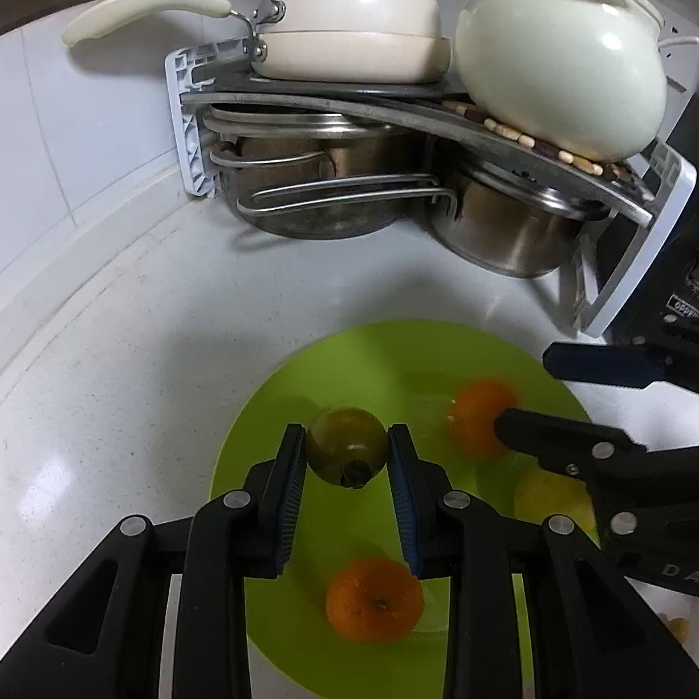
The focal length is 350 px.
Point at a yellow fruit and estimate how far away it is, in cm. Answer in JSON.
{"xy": [550, 500], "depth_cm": 12.5}
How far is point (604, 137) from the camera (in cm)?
13.7
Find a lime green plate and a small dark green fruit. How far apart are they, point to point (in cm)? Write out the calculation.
Lime green plate: pixel (288, 409), depth ~ 18.0 cm
Small dark green fruit: pixel (348, 448), depth ~ 10.4 cm
Difference across the image ~ 3.1 cm
Depth difference = 18.0 - 10.4 = 7.6 cm
Straight-line distance = sqrt(difference across the image**2 + depth difference**2) = sqrt(3.1**2 + 7.6**2) = 8.2 cm
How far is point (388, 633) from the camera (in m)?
0.103
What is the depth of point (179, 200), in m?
0.319
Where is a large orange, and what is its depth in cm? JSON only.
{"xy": [479, 417], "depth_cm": 15.8}
